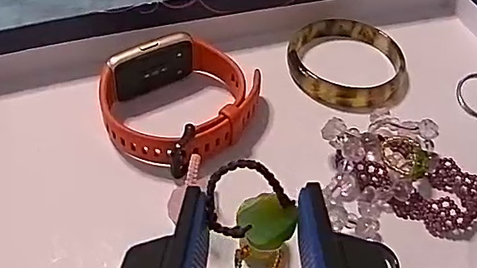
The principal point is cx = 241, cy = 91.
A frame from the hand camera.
<question>With the camera at the origin and axes x right, y up, z backward, what are the coordinates of the green pendant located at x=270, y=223 in millimetres?</question>
<answer>(5, -39, -125)</answer>
<question>Express the location of the orange smartwatch relative to the camera as a 3D vector in millimetres, with the axes being x right, y up, z backward.</question>
<answer>(-44, 2, -236)</answer>
